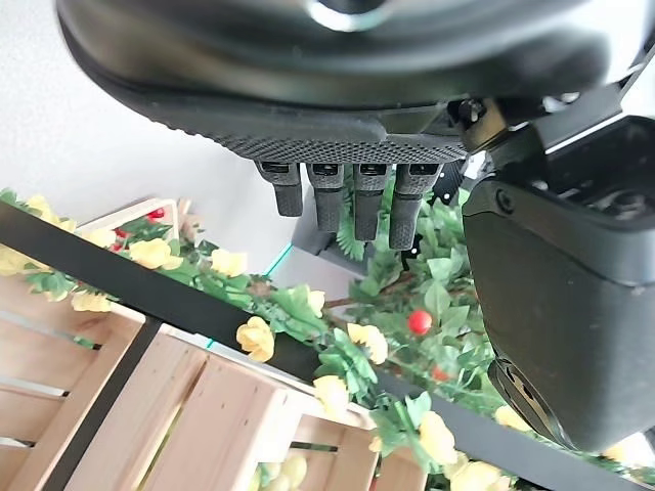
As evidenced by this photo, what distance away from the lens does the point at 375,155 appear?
0.288 feet

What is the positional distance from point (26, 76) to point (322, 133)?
1.03 m

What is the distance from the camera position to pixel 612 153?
54 mm

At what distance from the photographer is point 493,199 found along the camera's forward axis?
68mm

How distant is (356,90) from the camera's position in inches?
2.01

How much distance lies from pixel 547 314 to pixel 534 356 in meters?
0.02

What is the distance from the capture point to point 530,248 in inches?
2.53

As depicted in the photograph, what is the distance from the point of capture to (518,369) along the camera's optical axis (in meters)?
0.09

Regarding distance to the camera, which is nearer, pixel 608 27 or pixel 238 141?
pixel 608 27

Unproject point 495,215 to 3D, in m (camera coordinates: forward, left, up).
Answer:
(0.069, -0.033, 0.009)

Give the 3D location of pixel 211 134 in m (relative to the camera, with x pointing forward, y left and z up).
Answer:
(0.064, 0.027, 0.025)

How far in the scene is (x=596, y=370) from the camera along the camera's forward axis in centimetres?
6.4

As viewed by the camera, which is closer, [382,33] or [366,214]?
[382,33]

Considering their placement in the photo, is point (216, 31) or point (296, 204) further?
point (296, 204)

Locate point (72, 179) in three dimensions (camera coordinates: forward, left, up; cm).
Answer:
(89.9, 78.8, 22.1)

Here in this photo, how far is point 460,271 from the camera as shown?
1119 millimetres

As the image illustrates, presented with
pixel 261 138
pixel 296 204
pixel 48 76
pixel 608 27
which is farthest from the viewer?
pixel 48 76

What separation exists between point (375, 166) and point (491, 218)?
0.239ft

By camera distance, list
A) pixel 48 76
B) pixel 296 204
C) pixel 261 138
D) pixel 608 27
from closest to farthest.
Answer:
pixel 608 27, pixel 261 138, pixel 296 204, pixel 48 76

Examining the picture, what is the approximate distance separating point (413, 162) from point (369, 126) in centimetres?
3.7

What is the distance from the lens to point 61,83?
0.77 m

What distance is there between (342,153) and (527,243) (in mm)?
52
